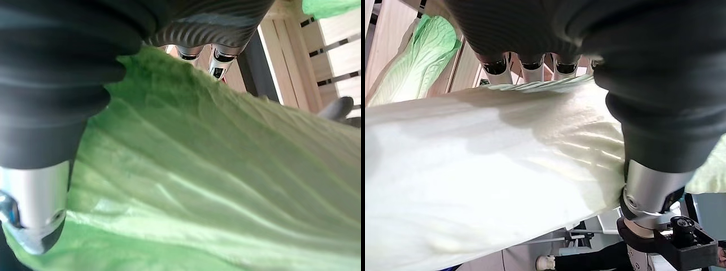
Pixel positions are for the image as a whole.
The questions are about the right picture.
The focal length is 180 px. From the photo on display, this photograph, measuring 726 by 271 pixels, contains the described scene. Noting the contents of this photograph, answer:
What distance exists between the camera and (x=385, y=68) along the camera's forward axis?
1.272 feet

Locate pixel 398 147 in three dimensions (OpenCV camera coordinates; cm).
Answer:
(-8.2, 0.1, 9.6)

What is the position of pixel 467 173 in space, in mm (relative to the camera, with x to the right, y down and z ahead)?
(-45, 15, 97)

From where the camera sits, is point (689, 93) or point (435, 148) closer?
point (689, 93)

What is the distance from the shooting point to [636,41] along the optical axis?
46 millimetres

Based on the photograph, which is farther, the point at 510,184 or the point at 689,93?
the point at 510,184

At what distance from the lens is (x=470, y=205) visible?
0.303 feet

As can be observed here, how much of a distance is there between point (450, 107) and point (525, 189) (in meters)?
0.070

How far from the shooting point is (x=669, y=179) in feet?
0.244

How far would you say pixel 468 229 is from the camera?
0.299 ft

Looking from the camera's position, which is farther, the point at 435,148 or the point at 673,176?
the point at 435,148

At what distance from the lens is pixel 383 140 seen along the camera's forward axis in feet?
0.316

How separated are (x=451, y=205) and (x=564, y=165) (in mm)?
64

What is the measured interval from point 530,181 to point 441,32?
48.7 cm

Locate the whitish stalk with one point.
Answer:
(490, 168)

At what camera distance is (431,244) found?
0.088 m

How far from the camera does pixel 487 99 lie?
11.8 centimetres

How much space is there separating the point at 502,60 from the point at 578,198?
94mm
